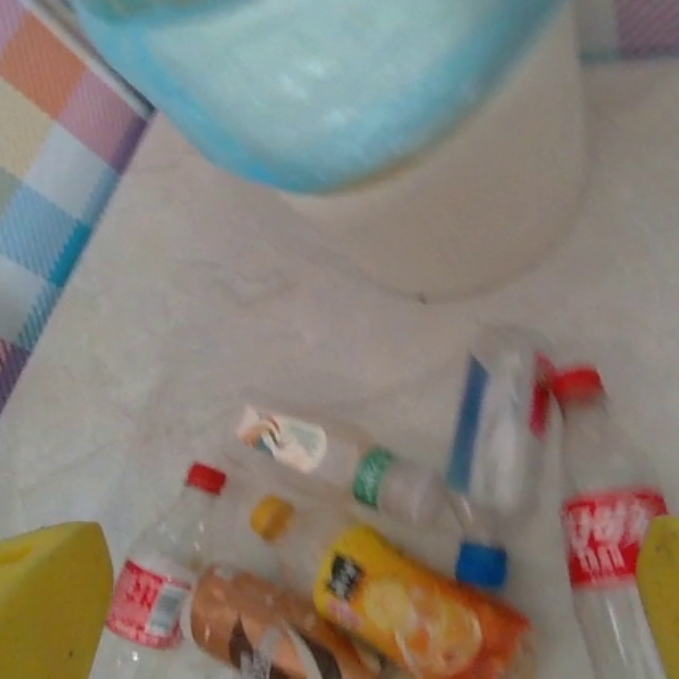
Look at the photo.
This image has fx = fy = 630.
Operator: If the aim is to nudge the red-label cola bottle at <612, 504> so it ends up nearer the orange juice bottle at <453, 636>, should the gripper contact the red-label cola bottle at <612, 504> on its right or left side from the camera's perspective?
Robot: right
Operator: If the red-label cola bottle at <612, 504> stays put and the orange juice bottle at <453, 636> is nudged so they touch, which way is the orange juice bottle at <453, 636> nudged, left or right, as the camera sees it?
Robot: right
